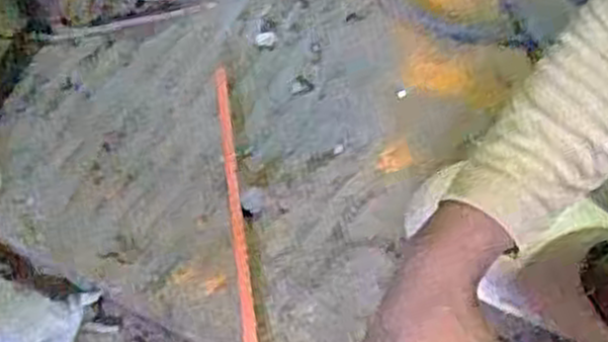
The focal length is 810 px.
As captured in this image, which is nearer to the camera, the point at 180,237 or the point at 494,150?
the point at 494,150

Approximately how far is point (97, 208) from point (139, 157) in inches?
2.39

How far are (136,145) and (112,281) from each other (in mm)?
132

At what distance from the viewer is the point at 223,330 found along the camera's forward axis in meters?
0.651

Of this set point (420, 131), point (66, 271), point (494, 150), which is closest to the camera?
point (494, 150)

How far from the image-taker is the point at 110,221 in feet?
2.250

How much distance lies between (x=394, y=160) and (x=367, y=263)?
0.328 ft

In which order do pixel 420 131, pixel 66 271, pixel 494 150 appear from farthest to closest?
pixel 420 131, pixel 66 271, pixel 494 150

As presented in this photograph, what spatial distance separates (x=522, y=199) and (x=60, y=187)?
0.410 meters

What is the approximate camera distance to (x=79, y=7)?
0.773m

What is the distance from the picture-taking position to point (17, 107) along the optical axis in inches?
28.34

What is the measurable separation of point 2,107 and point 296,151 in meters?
0.272

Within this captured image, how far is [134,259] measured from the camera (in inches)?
26.30

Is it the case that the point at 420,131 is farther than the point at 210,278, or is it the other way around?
the point at 420,131

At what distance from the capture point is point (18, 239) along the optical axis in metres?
0.666

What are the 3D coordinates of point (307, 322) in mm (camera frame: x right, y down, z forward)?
(2, 120, 641)

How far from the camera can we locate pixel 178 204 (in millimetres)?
697

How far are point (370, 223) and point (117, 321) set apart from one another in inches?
8.74

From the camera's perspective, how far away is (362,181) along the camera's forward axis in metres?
0.696

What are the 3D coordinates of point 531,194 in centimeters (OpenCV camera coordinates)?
(12.0, 1.3, 44.8)

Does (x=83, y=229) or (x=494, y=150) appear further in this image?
(x=83, y=229)

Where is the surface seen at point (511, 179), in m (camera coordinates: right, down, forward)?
(0.109, 0.005, 0.444)

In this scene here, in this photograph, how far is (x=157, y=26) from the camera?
780 mm
